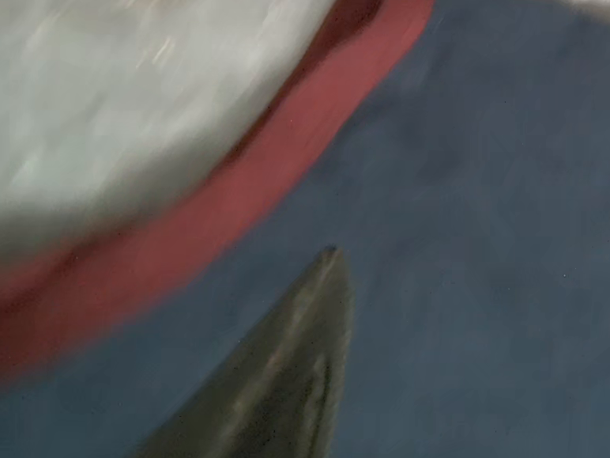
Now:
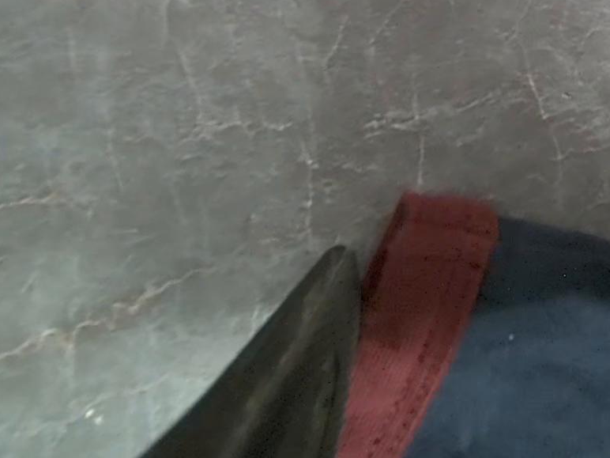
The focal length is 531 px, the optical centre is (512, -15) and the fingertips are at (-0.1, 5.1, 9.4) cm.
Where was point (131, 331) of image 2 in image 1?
out of view
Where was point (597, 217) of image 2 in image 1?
out of view
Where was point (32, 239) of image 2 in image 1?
out of view
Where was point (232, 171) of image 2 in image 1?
out of view
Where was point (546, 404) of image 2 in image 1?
[462, 72]
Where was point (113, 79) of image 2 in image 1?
out of view
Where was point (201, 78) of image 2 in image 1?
out of view
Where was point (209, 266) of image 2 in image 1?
out of view
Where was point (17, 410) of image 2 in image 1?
[115, 38]
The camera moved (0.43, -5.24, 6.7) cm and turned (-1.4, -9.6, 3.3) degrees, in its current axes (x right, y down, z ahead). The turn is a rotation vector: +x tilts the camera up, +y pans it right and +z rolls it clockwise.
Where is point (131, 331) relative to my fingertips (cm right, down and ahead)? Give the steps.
Match in image 1: out of view, so can't triangulate
Estimated depth ≈ 9.3 cm
Right of the camera ≈ -6.7 cm
Down from the camera ≈ 5.7 cm
Offset = (right, down, depth) − fingertips = (-6.7, 5.7, 9.3) − (-0.1, 5.1, 9.4) = (-6.6, 0.6, -0.1) cm
If I closed now, would that point be between the fingertips? no
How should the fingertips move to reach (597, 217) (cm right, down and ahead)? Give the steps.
Match in image 1: out of view, so can't triangulate
Estimated depth ≈ 10.6 cm
Right of the camera ≈ 1.7 cm
Down from the camera ≈ 4.3 cm
Offset = (right, down, depth) − fingertips = (1.7, 4.3, 10.6) − (-0.1, 5.1, 9.4) = (1.8, -0.8, 1.2) cm
If I closed now, would that point be between the fingertips? maybe
